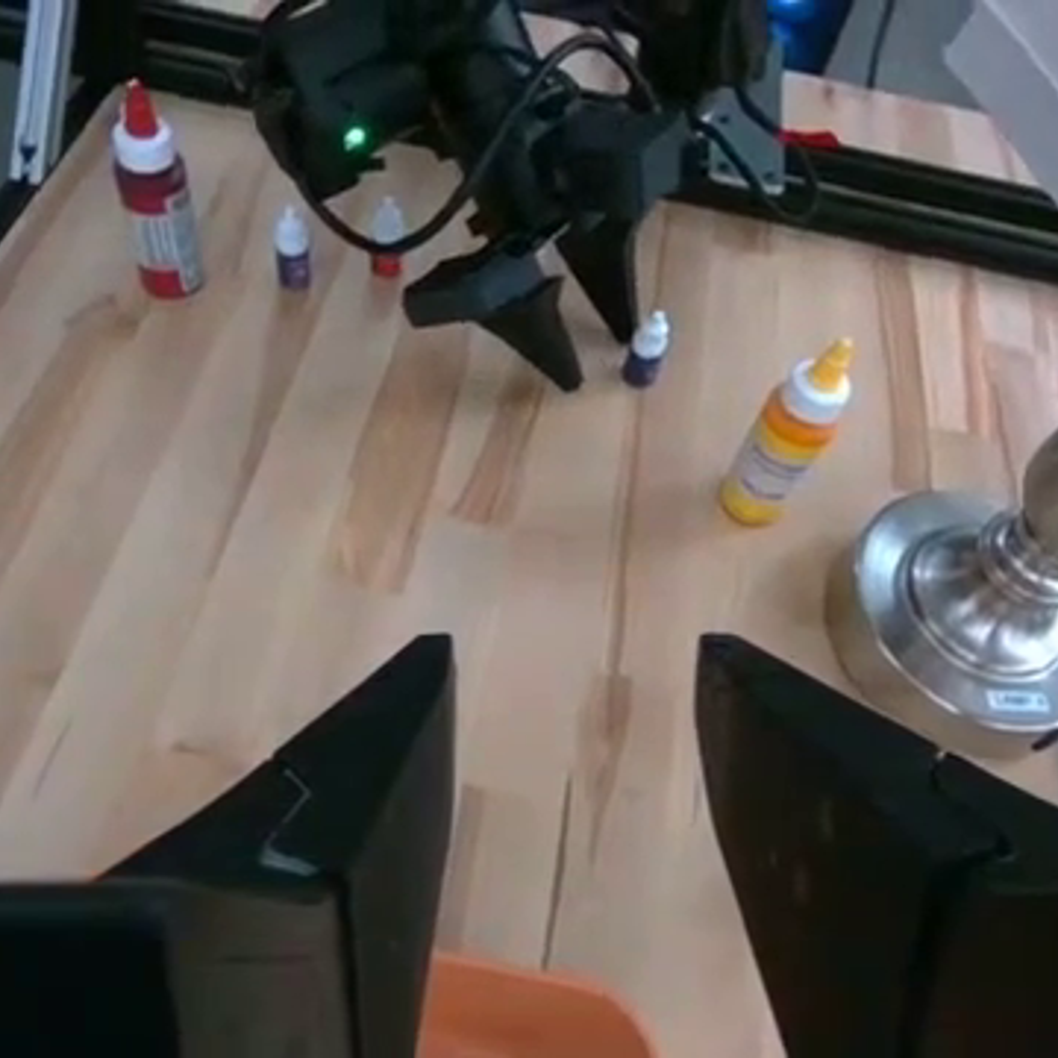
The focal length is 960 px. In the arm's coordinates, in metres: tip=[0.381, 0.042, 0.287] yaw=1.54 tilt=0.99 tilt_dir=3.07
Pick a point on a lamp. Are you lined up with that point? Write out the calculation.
Lamp: at (1038, 559)
Spot straight below the gripper: (473, 1048)
Offset right in the image ≈ 0.226 m
Offset up in the image ≈ 0.172 m
Image right, in the arm's axes = (cos(yaw), sin(yaw)) = (cos(1.54), sin(1.54)) = (0.031, 1.000)
Image up, in the arm's axes = (-sin(yaw), cos(yaw)) = (-1.000, 0.031)
Move = offset right × image right + offset up × image up = 0.226 × (0.031, 1.000) + 0.172 × (-1.000, 0.031) = (-0.165, 0.231) m
Goal = tip + move = (0.381, 0.042) + (-0.165, 0.231) = (0.216, 0.273) m
Length of the move = √((-0.165)² + 0.231²) = 0.284 m
Lined up (within 0.02 m)? 0.284 ≥ 0.02, so no
